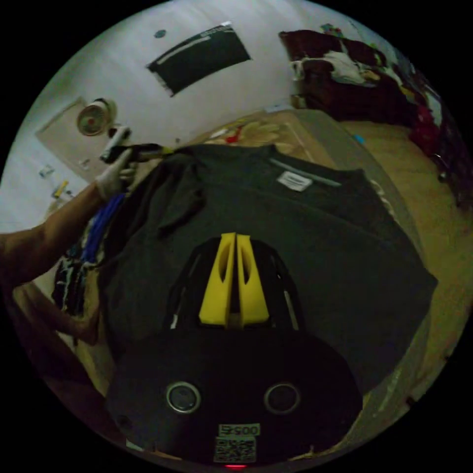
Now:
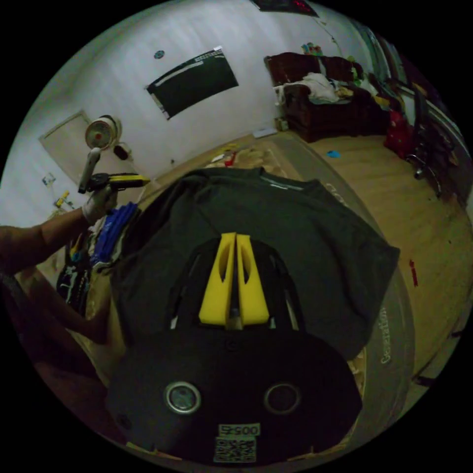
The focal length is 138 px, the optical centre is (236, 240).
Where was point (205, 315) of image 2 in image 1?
on the gripper
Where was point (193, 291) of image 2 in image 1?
on the gripper
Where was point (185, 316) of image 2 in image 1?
on the gripper
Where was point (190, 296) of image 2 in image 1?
on the gripper
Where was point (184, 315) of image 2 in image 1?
on the gripper
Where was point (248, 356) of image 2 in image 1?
on the gripper
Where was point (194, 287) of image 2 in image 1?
on the gripper
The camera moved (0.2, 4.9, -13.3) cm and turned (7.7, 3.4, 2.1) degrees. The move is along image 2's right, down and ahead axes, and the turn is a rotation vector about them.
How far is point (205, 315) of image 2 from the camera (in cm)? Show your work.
Match in image 1: it moves with the camera, so can't triangulate
Estimated depth ≈ 6.1 cm
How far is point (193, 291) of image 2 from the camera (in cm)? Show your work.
Match in image 1: it moves with the camera, so can't triangulate
Estimated depth ≈ 7.2 cm
